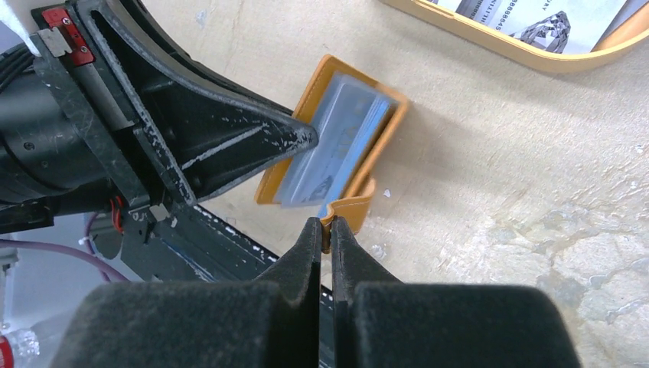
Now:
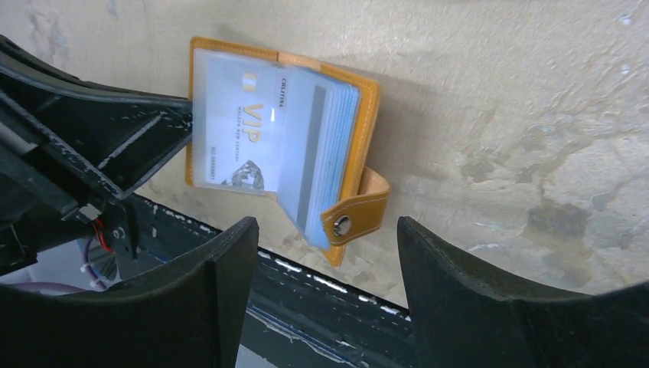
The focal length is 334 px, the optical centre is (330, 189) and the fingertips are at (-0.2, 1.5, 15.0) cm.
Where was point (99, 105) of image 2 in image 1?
[207, 101]
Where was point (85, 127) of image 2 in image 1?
[180, 121]
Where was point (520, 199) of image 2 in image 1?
[532, 266]
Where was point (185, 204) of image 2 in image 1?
[216, 203]
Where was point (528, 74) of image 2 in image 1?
[559, 170]
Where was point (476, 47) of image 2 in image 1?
[522, 139]
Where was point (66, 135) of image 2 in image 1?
[162, 124]
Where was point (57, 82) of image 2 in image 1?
[177, 67]
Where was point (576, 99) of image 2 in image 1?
[593, 198]
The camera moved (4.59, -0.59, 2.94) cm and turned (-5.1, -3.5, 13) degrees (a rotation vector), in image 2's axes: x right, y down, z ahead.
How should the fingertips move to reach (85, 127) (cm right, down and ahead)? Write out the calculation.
In image 1: (180, 121)
Lens distortion: small
Corrected for the turn = (180, 121) rotated by (5.1, 3.5, -13) degrees = (187, 125)
Parallax in x = 187 − 85 = 102 px
Pixels from centre = 187 − 330 = -143 px
Depth = (focal length × move right − pixels from centre × move ahead) / parallax = (334 × 4.59 − (-143) × 2.94) / 102 = (1533.06 − (-420.42)) / 102 = 1953.48 / 102 = 19.2 cm
Right of the camera ≈ -14.4 cm
Down from the camera ≈ -3.6 cm
Offset = (right, down, depth) − fingertips = (-14.4, -3.6, 19.2) − (-0.2, 1.5, 15.0) = (-14.2, -5.1, 4.2) cm
Is that point where the fingertips would close? no
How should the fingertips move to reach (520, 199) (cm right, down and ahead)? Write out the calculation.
In image 1: (532, 266)
Lens distortion: small
Corrected for the turn = (532, 266) rotated by (5.1, 3.5, -13) degrees = (568, 187)
Parallax in x = 568 − 520 = 48 px
Pixels from centre = 568 − 330 = 238 px
Depth = (focal length × move right − pixels from centre × move ahead) / parallax = (334 × 4.59 − 238 × 2.94) / 48 = (1533.06 − 699.72) / 48 = 833.34 / 48 = 17.4 cm
Right of the camera = (x − centre x) × depth / focal length = (520 − 330) × 17.4 / 334 = 9.9 cm
Down from the camera = (y − centre y) × depth / focal length = (199 − 189) × 17.4 / 334 = 0.5 cm
Offset = (right, down, depth) − fingertips = (9.9, 0.5, 17.4) − (-0.2, 1.5, 15.0) = (10.1, -1.0, 2.4) cm
Is that point where the fingertips would close? no
